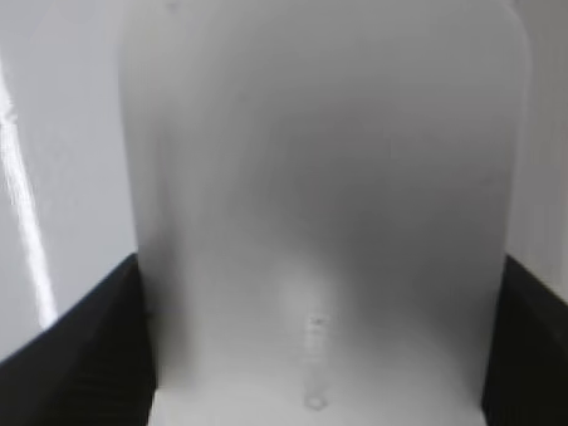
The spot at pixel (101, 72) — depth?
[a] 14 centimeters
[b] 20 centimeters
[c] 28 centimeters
b
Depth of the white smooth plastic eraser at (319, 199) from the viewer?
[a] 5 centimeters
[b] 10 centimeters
b
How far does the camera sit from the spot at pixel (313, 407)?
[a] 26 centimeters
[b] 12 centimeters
b
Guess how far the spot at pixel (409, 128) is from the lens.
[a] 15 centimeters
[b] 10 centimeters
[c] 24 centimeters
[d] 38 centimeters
b
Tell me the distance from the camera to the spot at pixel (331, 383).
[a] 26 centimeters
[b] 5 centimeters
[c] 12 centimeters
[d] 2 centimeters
c
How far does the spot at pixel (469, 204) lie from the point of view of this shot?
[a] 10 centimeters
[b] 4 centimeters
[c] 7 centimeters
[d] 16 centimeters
a
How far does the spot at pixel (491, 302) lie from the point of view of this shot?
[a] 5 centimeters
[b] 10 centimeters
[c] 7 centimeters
b
